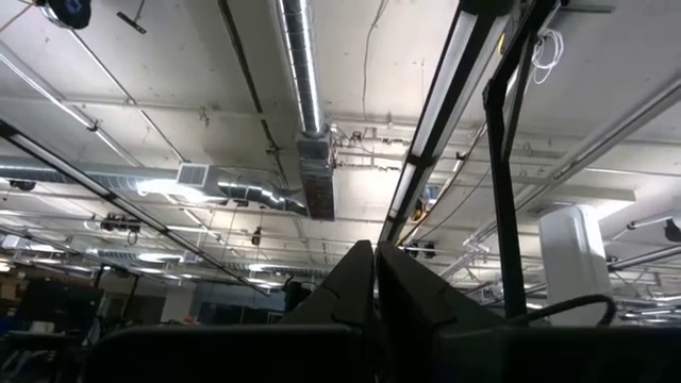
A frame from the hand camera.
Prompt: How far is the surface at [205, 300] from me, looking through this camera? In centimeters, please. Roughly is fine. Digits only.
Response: 503

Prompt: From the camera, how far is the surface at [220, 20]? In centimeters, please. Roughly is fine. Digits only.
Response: 206

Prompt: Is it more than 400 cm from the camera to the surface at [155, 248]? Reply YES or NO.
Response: YES

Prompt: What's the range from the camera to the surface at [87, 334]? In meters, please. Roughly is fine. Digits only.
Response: 3.59

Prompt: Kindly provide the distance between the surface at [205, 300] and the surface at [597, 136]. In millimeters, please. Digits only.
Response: 5030

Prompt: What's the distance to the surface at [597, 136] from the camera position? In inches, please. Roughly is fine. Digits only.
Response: 97

